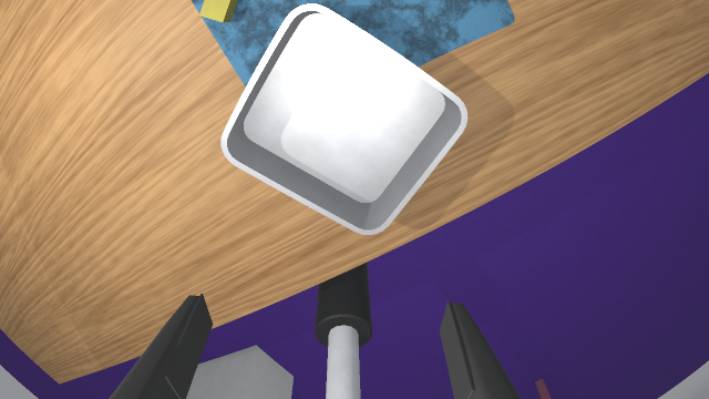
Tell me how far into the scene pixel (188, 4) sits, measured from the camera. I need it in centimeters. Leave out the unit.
31.4
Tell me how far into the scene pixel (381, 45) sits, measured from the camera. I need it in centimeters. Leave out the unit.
28.6
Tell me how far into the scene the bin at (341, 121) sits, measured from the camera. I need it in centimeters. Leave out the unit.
37.9
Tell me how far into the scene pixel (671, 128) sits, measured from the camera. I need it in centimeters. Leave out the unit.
108.7
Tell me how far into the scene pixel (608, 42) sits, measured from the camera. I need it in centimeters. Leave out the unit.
33.2
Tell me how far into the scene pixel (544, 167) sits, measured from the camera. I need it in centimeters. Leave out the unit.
41.4
